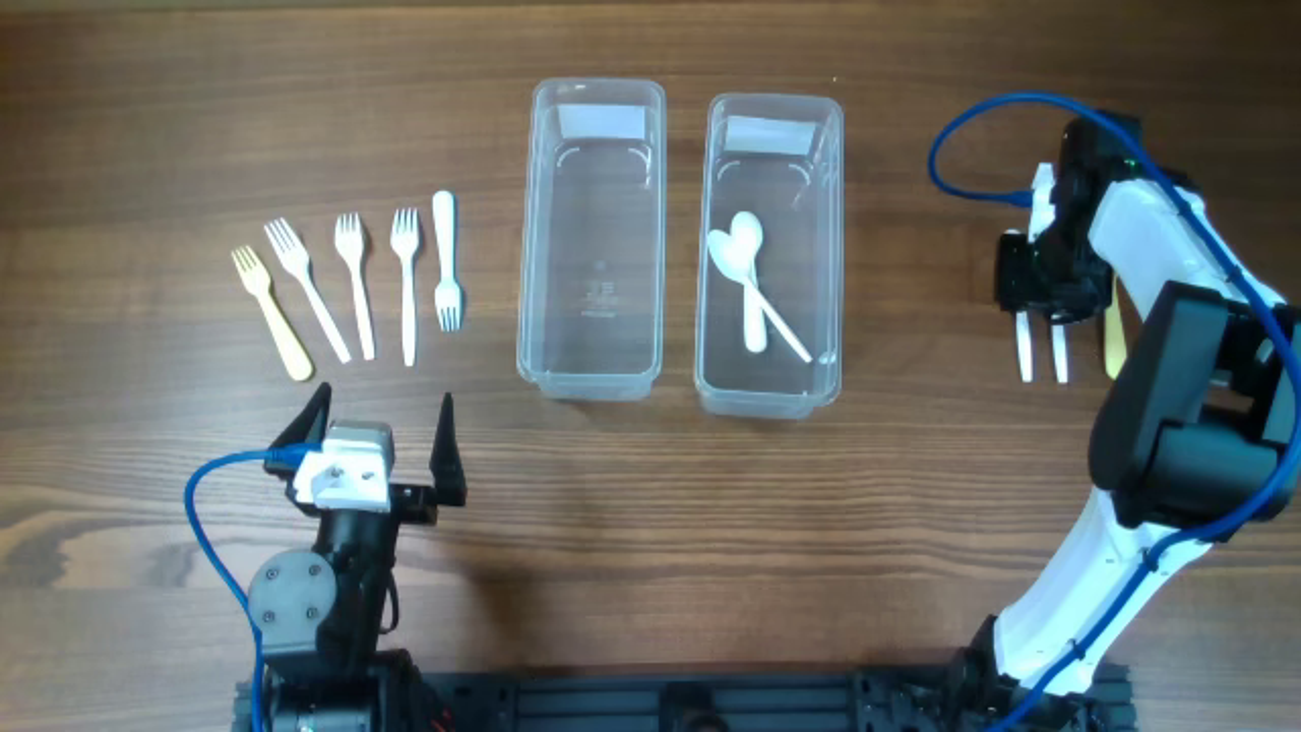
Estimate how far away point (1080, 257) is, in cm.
75.9
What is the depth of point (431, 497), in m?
0.730
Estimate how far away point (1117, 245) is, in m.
0.653
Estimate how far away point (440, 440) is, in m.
0.710
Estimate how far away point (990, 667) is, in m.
0.689
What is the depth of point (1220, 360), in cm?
54.0
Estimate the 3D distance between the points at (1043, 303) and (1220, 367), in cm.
32.0
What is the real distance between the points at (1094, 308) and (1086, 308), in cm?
0.7
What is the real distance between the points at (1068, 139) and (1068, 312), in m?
0.160
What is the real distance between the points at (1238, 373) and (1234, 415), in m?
0.033
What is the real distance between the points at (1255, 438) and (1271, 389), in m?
0.041
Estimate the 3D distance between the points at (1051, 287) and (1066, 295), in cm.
2.1
